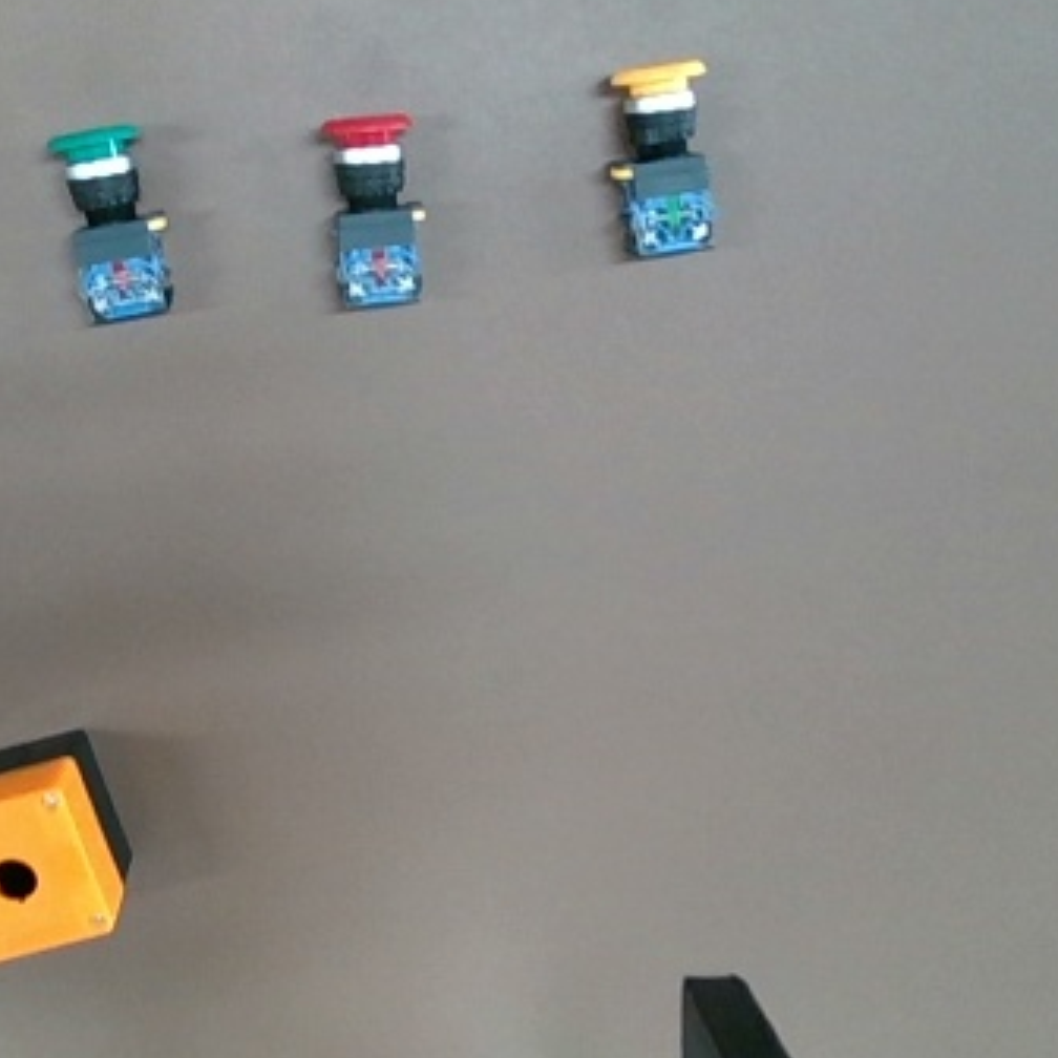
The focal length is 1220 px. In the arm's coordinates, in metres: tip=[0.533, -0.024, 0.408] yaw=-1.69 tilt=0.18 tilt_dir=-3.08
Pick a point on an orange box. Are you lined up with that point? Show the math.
Orange box: pixel (23, 845)
Going straight down, the gripper lands at: (342, 432)
Gap right in the picture ≈ -0.147 m
Gap up in the picture ≈ -0.174 m
Picture right, in the arm's axes = (cos(yaw), sin(yaw)) = (cos(-1.69), sin(-1.69)) = (-0.119, -0.993)
Picture up, in the arm's axes = (-sin(yaw), cos(yaw)) = (0.993, -0.119)
Move = gap right × picture right + gap up × picture up = -0.147 × (-0.119, -0.993) + (-0.174) × (0.993, -0.119) = (-0.155, 0.167) m
Goal = tip + move = (0.533, -0.024) + (-0.155, 0.167) = (0.378, 0.143) m
Length of the move = √((-0.155)² + 0.167²) = 0.228 m
Lined up (within 0.02 m)? 0.228 ≥ 0.02, so no
